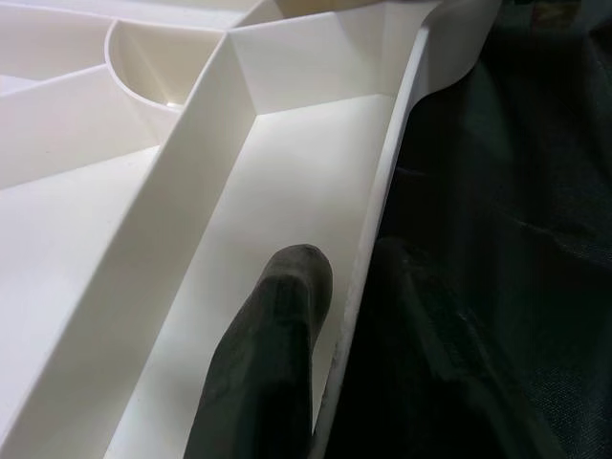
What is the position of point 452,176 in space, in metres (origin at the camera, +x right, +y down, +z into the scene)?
(0.044, -0.016, 0.125)

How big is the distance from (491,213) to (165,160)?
0.11 m

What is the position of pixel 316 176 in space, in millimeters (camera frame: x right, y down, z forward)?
(0, -20, 159)

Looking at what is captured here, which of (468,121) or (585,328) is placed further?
(468,121)

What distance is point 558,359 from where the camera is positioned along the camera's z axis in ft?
0.29

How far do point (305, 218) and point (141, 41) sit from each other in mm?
95

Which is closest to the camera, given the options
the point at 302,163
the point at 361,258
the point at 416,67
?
the point at 361,258

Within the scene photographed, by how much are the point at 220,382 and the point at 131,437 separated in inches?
2.85

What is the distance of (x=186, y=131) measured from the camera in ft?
0.47

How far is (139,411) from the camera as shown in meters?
0.12

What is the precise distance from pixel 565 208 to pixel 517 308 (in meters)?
0.04

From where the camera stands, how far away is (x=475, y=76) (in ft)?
0.48

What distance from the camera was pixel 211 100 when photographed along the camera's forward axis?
5.61 inches

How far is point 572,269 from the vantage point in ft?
0.33

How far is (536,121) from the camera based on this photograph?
129 mm

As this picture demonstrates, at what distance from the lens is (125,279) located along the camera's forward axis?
0.11 m

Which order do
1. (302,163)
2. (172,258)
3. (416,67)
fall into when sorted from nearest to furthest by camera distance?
(416,67), (172,258), (302,163)

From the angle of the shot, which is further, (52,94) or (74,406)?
(52,94)

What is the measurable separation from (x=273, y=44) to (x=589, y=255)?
11.9 centimetres

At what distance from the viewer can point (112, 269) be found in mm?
103

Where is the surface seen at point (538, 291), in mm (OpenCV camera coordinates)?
(57, 17, 100)

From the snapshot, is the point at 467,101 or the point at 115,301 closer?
the point at 115,301

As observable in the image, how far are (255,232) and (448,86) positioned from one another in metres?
0.09
